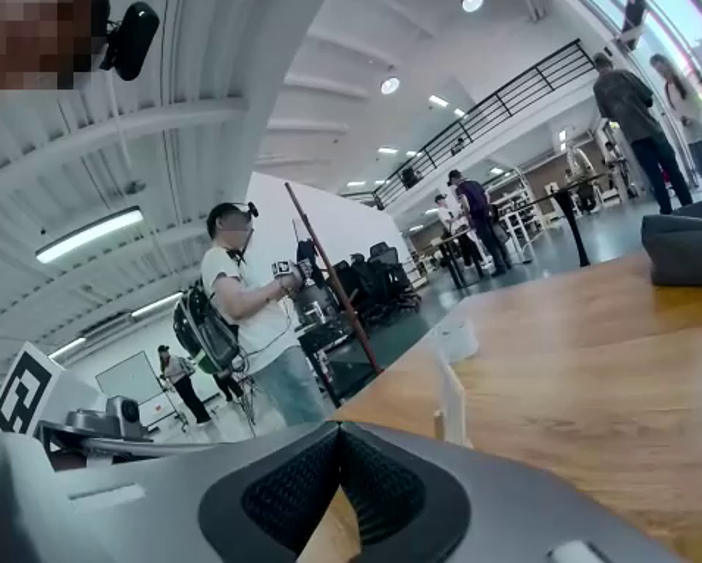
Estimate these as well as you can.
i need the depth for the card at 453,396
16.1 centimeters
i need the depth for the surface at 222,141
184.7 centimeters
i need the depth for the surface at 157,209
213.2 centimeters
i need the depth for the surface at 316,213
358.4 centimeters
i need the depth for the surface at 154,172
166.6 centimeters
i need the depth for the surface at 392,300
330.4 centimeters
